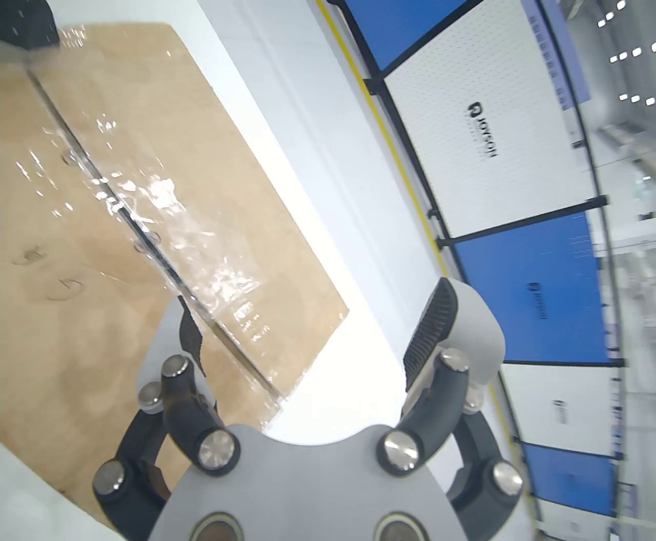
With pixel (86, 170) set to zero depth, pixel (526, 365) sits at 2248 mm.
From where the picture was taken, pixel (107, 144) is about 153 mm away.
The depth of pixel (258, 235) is 214 mm.
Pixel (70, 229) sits 135 mm from the camera.
